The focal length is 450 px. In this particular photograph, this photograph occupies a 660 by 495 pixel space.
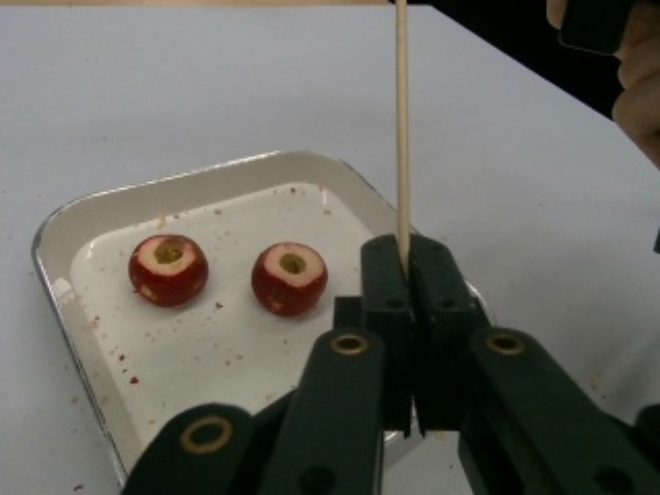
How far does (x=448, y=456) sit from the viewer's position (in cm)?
16.2

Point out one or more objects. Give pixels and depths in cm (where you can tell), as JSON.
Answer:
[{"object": "thin wooden skewer", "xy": [403, 124]}, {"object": "metal tray", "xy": [81, 211], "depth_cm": 19.1}]

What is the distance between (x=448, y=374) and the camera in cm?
7.3

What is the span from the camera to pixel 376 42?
43.8cm

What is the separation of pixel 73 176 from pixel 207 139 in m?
0.075

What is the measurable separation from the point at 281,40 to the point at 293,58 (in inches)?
1.38

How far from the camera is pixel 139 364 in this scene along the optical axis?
6.42 inches

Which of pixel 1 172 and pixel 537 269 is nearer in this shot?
pixel 1 172

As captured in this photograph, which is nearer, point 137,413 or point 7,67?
point 137,413

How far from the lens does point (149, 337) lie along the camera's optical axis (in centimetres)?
17.1

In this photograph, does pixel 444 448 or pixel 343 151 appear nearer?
pixel 444 448

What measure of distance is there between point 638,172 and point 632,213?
0.236 ft

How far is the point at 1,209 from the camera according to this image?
20.4cm

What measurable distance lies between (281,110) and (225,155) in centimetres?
6.9

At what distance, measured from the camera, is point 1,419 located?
0.146 metres

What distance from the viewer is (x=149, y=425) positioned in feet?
0.489

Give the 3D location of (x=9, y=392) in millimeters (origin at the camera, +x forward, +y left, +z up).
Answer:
(152, 105, -48)

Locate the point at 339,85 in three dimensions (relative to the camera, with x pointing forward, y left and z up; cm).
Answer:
(35.3, -0.8, 12.8)
